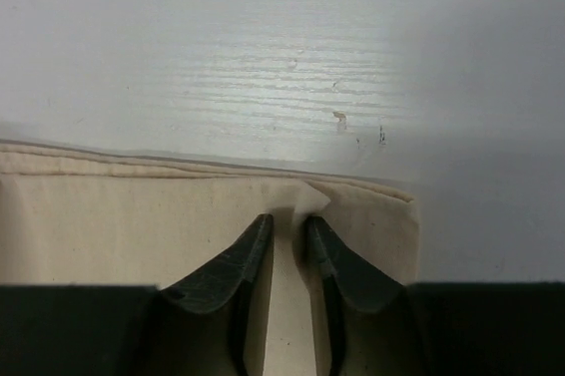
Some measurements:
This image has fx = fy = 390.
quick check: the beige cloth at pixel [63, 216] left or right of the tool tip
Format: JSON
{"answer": "left"}
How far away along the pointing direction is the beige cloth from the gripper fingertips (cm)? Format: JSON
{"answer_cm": 2.0}
